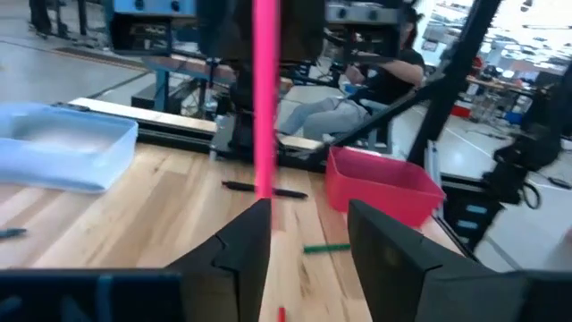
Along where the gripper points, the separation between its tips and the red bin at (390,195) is 326 millimeters.
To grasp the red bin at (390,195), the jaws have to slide right.
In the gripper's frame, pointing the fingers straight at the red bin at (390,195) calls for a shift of 154 millimeters to the right and 153 millimeters down.
